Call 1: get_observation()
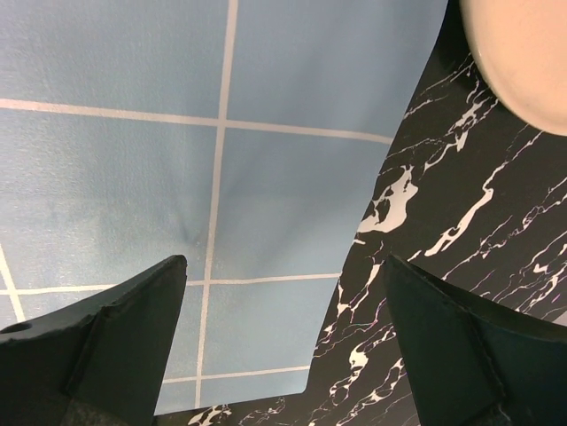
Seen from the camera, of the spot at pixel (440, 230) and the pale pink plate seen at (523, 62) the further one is the spot at pixel (440, 230).
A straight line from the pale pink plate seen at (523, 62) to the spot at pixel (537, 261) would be 6.7 inches long.
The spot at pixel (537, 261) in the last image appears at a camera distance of 9.8 inches.
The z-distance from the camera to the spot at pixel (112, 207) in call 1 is 5.4 inches.
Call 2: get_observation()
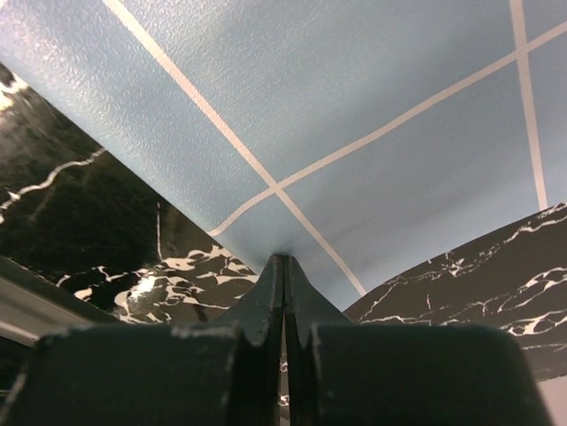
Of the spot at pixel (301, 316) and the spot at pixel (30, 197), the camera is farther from the spot at pixel (30, 197).
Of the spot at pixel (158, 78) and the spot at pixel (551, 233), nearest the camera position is the spot at pixel (158, 78).
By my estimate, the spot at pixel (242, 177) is 4.6 inches from the camera.
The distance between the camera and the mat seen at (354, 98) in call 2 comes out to 4.0 inches.
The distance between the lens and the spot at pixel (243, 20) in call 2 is 3.4 inches.
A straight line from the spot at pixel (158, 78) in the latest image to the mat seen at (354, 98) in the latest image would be 2.2 inches long.
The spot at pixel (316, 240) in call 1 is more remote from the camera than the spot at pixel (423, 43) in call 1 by 1.8 inches.
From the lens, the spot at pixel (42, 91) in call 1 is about 4.3 inches away.
